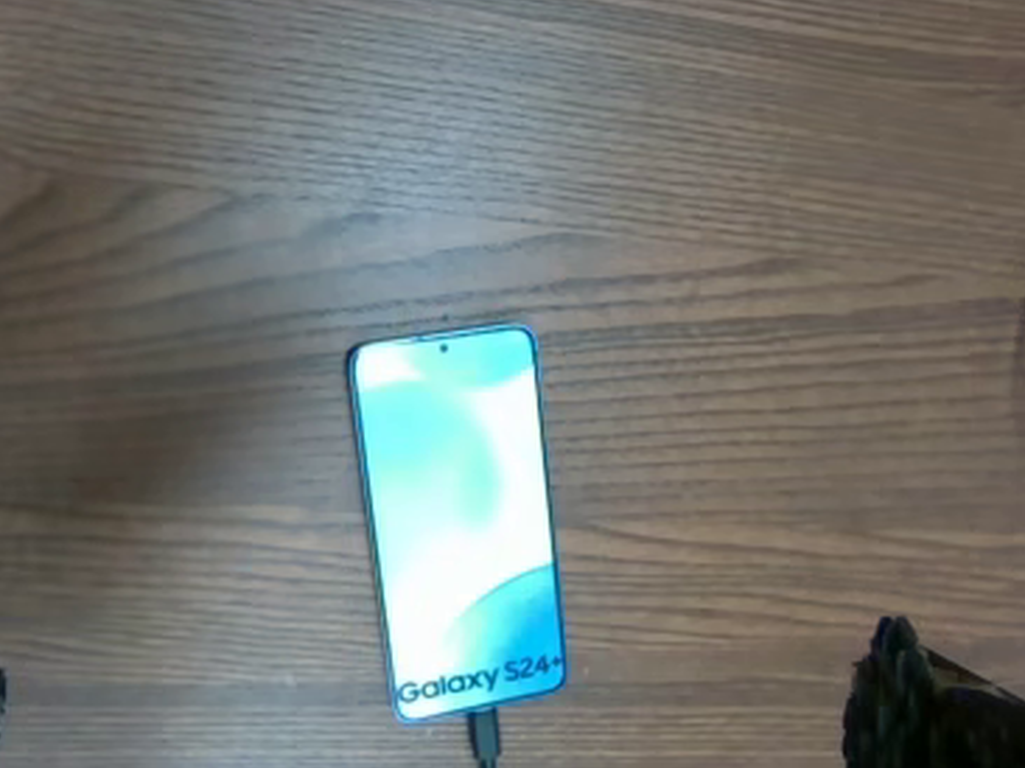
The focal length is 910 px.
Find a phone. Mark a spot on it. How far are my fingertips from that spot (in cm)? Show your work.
Where the fingertips would meet: at (422, 683), depth: about 9.5 cm
Phone: at (446, 402), depth: about 36.1 cm
Forward = object depth - fingertip depth = 36.1 - 9.5 = 26.6 cm
Right of the fingertips: about 0.7 cm
Down from the fingertips: about -1.7 cm
Total distance = sqrt(forward^2 + right^2 + down^2) = sqrt(26.6^2 + 0.7^2 + (-1.7)^2) = 26.7 cm
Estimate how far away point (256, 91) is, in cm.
34.0
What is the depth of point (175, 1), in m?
0.331
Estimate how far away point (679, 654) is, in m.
0.408
